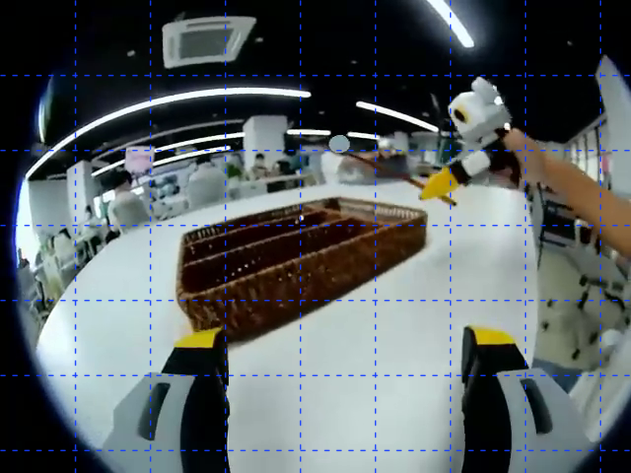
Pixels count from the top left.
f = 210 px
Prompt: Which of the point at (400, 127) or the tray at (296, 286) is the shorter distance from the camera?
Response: The tray at (296, 286)

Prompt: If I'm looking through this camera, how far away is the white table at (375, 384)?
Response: 11.2 cm

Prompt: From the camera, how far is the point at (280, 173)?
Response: 301.0 cm

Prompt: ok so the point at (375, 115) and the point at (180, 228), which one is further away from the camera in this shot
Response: The point at (375, 115)

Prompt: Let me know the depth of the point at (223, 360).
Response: 8.0 cm

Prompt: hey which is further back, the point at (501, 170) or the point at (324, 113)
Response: The point at (324, 113)

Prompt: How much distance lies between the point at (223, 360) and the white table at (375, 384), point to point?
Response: 9.4 cm

